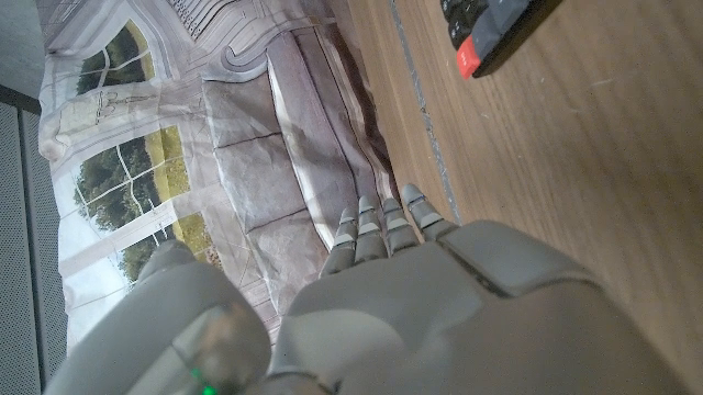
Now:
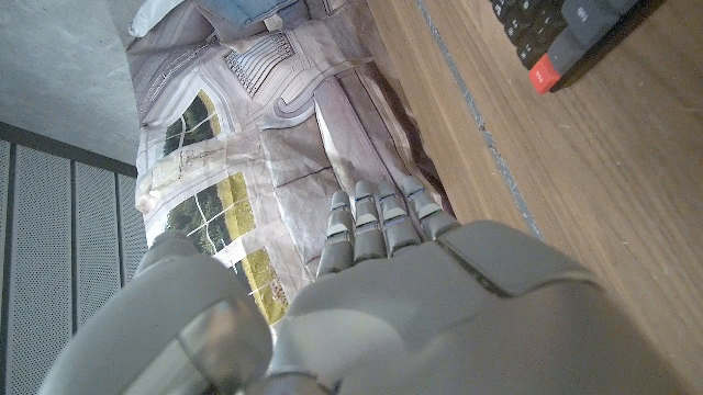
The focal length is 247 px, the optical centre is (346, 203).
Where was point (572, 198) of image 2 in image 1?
[485, 186]
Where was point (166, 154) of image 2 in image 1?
[81, 92]
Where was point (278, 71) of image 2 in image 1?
[227, 14]
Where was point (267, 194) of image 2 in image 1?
[206, 155]
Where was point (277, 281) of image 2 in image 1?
[213, 248]
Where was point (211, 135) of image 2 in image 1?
[142, 78]
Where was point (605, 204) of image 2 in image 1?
[507, 195]
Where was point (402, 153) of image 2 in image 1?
[356, 127]
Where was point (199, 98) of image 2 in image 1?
[127, 29]
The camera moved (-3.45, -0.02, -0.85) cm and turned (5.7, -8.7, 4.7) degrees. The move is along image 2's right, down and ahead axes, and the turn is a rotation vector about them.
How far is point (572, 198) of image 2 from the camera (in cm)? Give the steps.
In image 1: (485, 186)
Lens distortion: small
Corrected for the turn = (485, 186) rotated by (-5.7, 8.7, -4.7) degrees = (538, 196)
Parallax in x = 538 - 572 = -34 px
Pixels from centre = 538 - 346 = 192 px
Depth = (focal length × move right - pixels from centre × move ahead) / parallax = (247 × (-3.45) - 192 × (-0.85)) / (-34) = (-852.15 - (-163.2)) / (-34) = -688.95 / (-34) = 20.3 cm
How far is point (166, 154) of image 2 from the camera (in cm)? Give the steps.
In image 1: (81, 92)
Lens distortion: small, but non-square pixels can throw off triangulation
Depth by eye ≈ 71.2 cm
